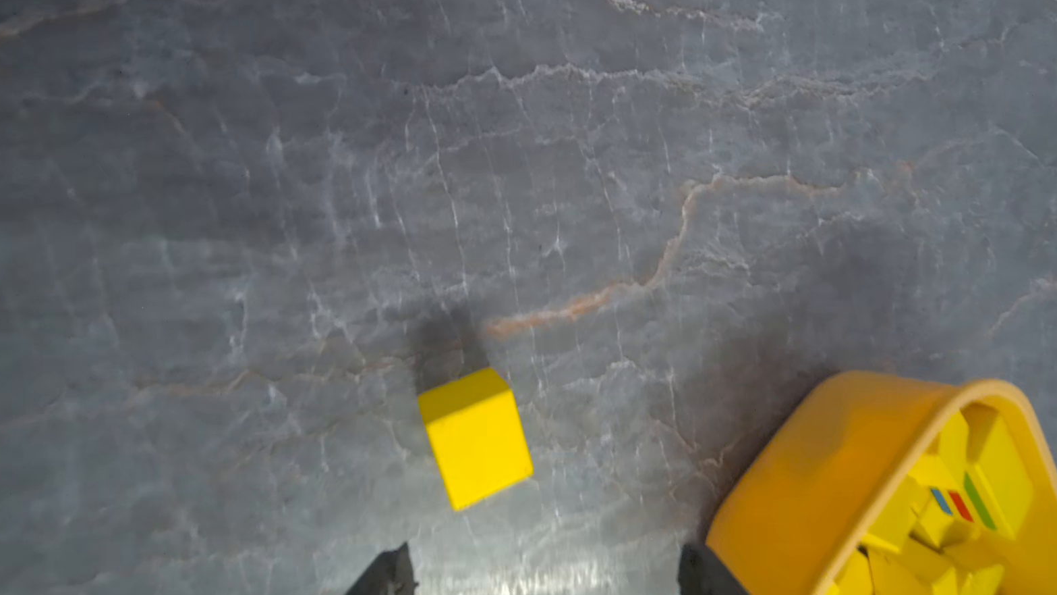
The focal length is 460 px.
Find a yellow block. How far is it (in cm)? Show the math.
Pixel: (469, 408)
Endpoints: (434, 452), (520, 422)
Size in pixels = sqrt((520 - 434)^2 + (452 - 422)^2) = 91 px
Actual size ≈ 2.9 cm
Depth = focal length * actual size / size in pixels = 460 * 2.9 / 91 = 14.7 cm
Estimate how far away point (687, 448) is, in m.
0.219
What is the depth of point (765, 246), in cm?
21.9
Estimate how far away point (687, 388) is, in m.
0.214
